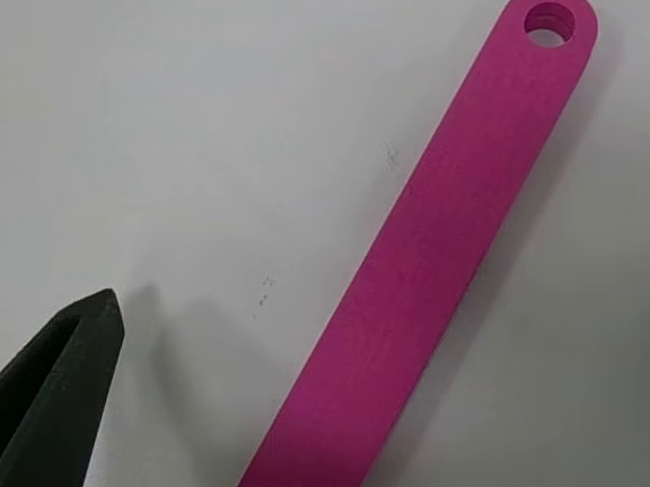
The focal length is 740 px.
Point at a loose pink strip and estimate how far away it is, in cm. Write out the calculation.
Location: (397, 309)
Endpoints: (348, 288), (441, 339)
Size in pixels = √((441 - 348)² + (339 - 288)²) = 106 px
Physical size ≈ 1.8 cm
Depth = focal length · physical size / size in pixels = 740 · 1.8 / 106 = 12.6 cm
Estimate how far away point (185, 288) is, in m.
0.139
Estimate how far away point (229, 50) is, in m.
0.148
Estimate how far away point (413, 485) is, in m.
0.128
